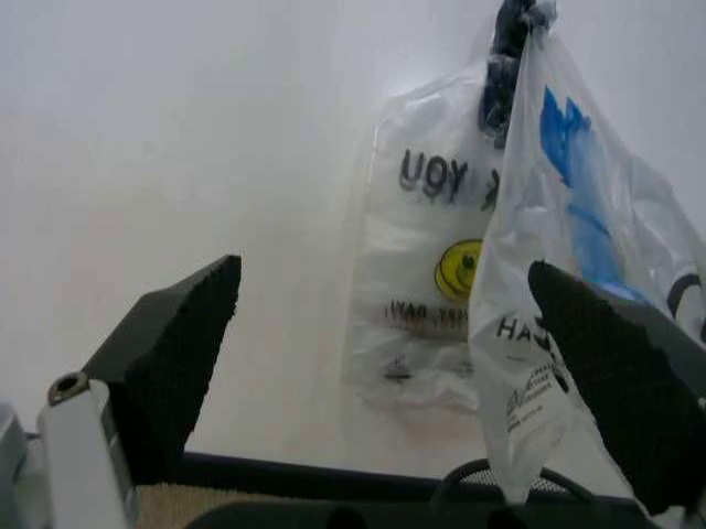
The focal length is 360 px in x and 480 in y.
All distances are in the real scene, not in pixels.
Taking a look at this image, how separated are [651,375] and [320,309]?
47.4 cm

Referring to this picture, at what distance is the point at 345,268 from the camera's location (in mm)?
523

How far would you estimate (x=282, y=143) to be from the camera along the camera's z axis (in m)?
0.477

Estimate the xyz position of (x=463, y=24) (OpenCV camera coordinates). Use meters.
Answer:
(0.144, -0.227, 0.451)

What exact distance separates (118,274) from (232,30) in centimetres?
30.5

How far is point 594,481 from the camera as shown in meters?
0.649

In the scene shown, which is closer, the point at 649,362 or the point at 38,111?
the point at 649,362

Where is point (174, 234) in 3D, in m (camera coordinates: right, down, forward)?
(-0.247, -0.032, 0.502)

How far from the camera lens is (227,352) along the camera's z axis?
21.57 inches

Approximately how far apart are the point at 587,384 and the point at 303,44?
43.9 centimetres

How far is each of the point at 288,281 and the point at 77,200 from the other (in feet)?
0.976

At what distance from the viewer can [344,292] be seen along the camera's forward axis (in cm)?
53.2

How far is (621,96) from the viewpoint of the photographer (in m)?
0.481

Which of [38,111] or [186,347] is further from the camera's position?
[38,111]

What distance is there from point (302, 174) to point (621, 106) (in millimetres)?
440

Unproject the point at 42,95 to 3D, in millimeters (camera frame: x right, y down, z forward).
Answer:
(-391, -161, 452)

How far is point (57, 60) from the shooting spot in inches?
17.43

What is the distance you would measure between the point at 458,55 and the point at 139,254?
48.1 cm

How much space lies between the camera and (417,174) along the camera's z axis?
0.450 metres

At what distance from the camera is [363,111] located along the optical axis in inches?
18.56

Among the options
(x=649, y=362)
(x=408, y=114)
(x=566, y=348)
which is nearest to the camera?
(x=649, y=362)

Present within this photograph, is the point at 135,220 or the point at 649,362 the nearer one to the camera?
the point at 649,362

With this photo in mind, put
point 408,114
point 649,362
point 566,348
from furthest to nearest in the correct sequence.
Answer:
1. point 408,114
2. point 566,348
3. point 649,362
